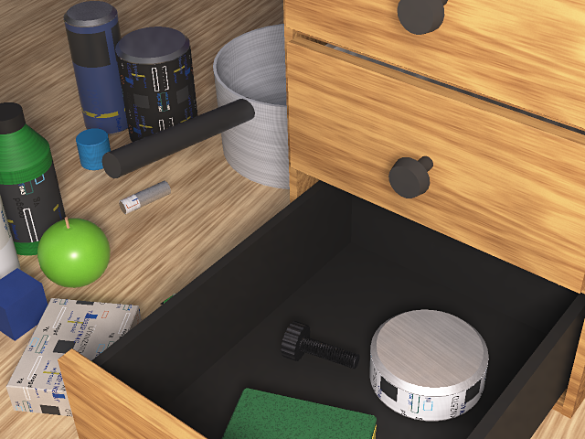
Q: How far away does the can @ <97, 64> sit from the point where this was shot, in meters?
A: 0.909 m
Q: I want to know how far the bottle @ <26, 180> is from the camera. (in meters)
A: 0.769 m
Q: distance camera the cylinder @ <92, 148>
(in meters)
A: 0.901 m
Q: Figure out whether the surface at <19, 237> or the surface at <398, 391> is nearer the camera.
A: the surface at <398, 391>
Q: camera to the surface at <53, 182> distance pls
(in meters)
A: 0.795 m
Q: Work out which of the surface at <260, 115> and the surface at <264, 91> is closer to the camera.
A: the surface at <260, 115>
